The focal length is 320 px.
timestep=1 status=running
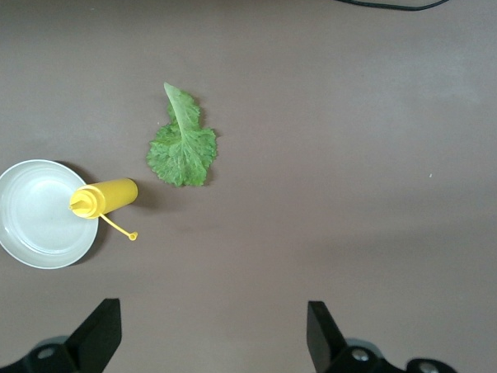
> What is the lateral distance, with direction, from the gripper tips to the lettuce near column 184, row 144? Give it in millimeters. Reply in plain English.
To be in line with the lettuce near column 184, row 144, the fingertips should slide 76 mm left.
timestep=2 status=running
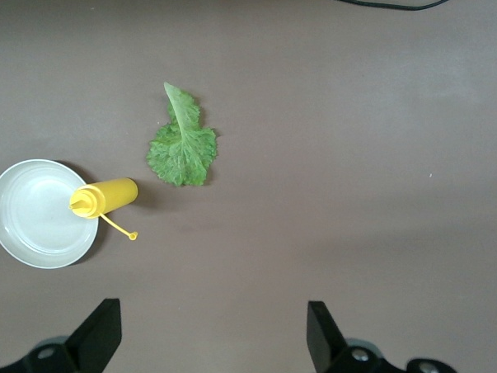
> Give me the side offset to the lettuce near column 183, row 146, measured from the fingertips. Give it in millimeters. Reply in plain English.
Laterally, the lettuce near column 183, row 146 lies away from the gripper tips by 77 mm left.
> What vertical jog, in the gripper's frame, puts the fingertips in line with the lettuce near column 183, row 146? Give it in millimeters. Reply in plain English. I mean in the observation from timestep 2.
Viewed through the wrist-mounted camera, the lettuce near column 183, row 146 is displaced vertically from the gripper's boresight by 92 mm up.
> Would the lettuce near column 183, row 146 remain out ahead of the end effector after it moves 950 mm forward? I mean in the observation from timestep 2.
no
